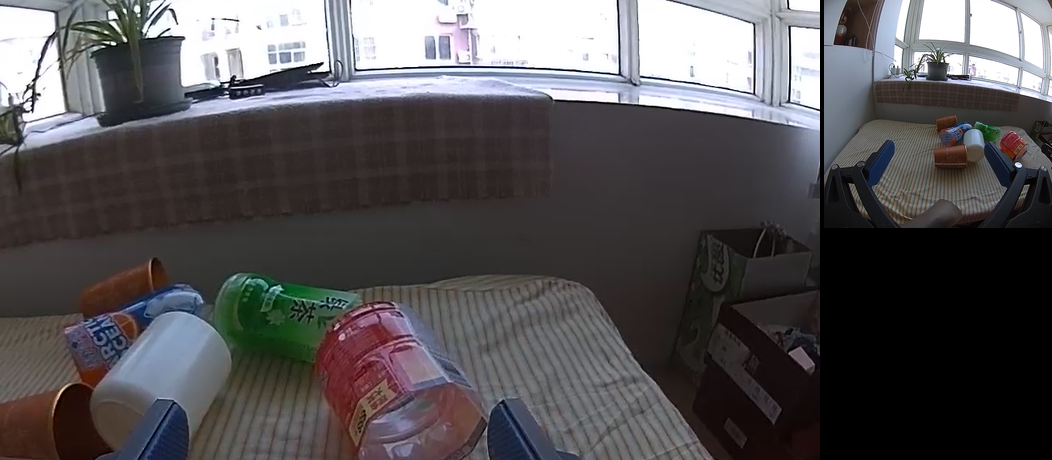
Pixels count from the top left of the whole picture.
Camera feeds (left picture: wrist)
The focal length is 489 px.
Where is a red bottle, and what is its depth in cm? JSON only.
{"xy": [396, 393], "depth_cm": 24.3}
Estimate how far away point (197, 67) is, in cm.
123.8
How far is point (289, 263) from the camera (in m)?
0.606
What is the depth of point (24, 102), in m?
0.501
